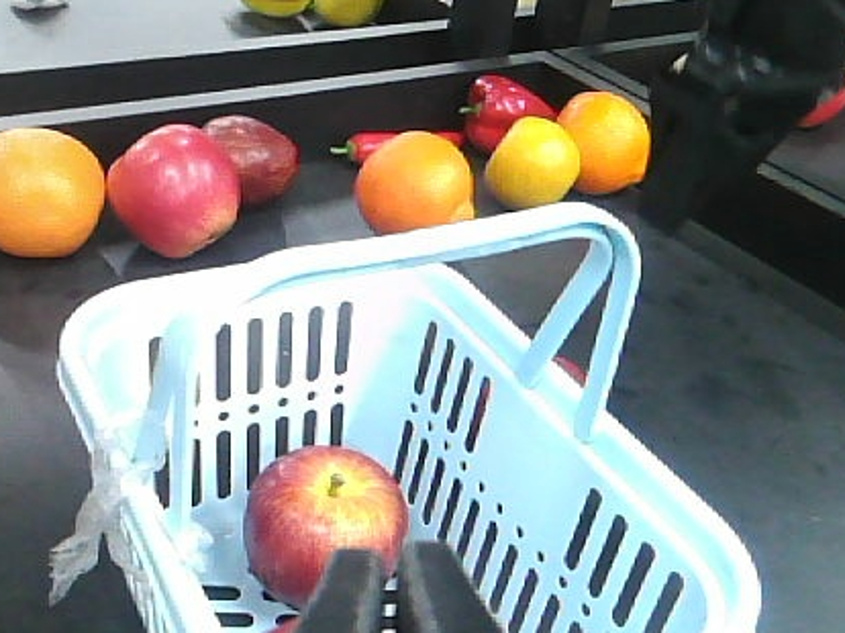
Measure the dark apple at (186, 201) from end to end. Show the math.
Real size ≈ 8.8 cm
Opposite edges: (136, 141), (217, 238)
Size in pixels = √((217 - 136)² + (238 - 141)²) = 126 px
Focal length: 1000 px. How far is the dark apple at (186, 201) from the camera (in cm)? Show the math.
Depth = focal length × real size / size in pixels = 1000 × 8.8 / 126 = 69.8 cm
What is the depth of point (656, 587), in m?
0.389
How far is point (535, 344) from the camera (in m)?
0.427
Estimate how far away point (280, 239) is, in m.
0.800
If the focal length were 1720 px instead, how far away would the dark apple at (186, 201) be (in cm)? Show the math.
Depth = focal length × real size / size in pixels = 1720 × 8.8 / 126 = 120.1 cm
